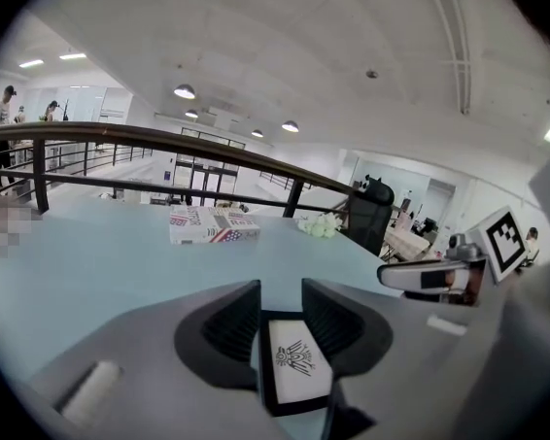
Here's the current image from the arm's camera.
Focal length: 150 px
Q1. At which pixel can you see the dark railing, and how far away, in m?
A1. (x=165, y=137), 0.43 m

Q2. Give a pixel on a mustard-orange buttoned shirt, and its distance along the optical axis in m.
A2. I can't tell, because I don't see any mustard-orange buttoned shirt.

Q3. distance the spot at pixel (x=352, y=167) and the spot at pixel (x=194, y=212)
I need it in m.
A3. 6.04 m

